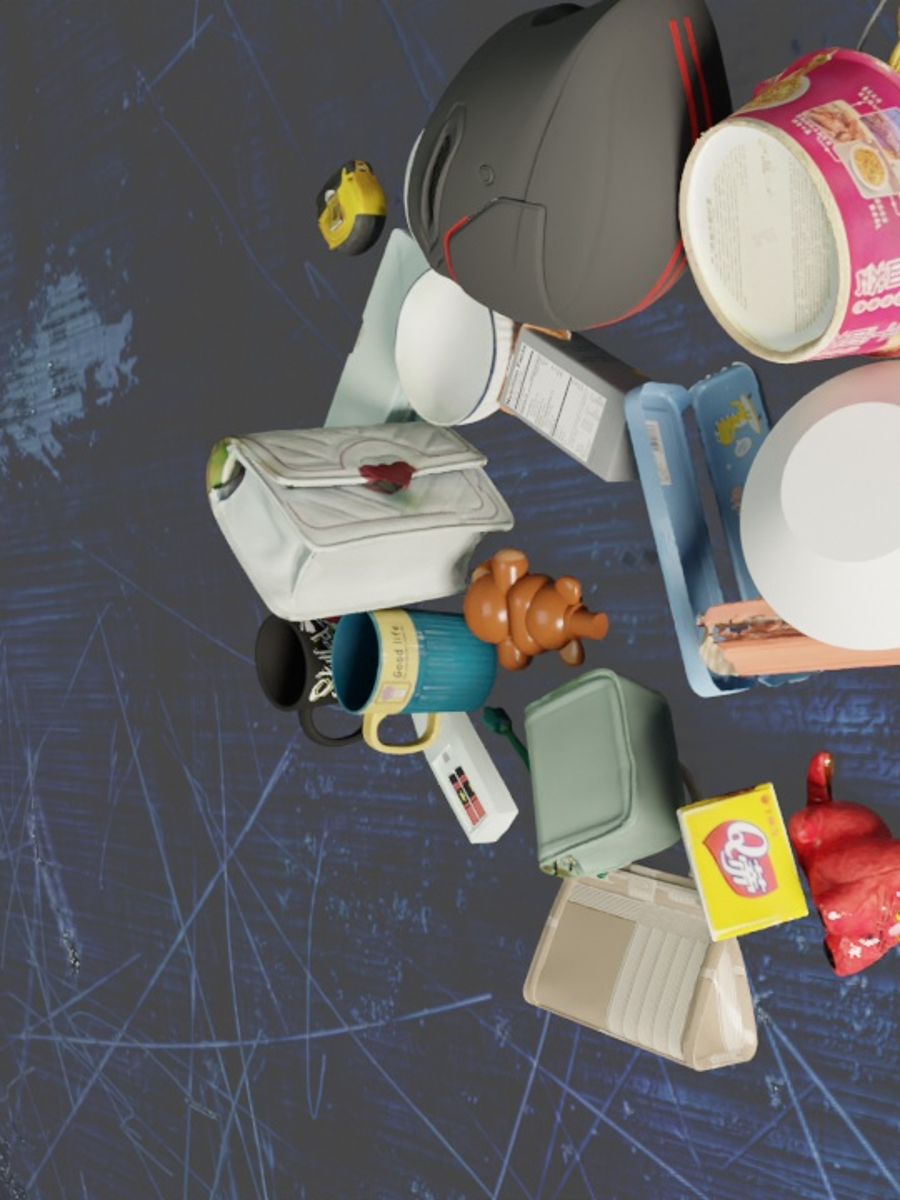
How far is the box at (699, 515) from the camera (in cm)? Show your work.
Edge pixels: (678, 384), (745, 692)
Real size ≈ 20.0 cm
Size in pixels = √((745 − 678)² + (692 − 384)²) = 315 px
Focal length ≈ 1530 px
Depth = focal length × real size ÷ size in pixels = 1530 × 20.0 ÷ 315 = 97.1 cm
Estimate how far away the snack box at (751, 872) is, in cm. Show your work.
Edge pixels: (723, 795), (763, 929)
Real size ≈ 8.8 cm
Size in pixels = √((763 − 723)² + (929 − 795)²) = 140 px
Depth = focal length × real size ÷ size in pixels = 1530 × 8.8 ÷ 140 = 96.2 cm
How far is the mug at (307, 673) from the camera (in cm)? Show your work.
Edge pixels: (287, 619), (318, 744)
Real size ≈ 10.9 cm
Size in pixels = √((318 − 287)² + (744 − 619)²) = 129 px
Depth = focal length × real size ÷ size in pixels = 1530 × 10.9 ÷ 129 = 129.3 cm
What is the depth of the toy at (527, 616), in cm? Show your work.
Edge pixels: (487, 559), (577, 666)
Real size ≈ 10.4 cm
Size in pixels = √((577 − 487)² + (666 − 559)²) = 140 px
Depth = focal length × real size ÷ size in pixels = 1530 × 10.4 ÷ 140 = 113.7 cm
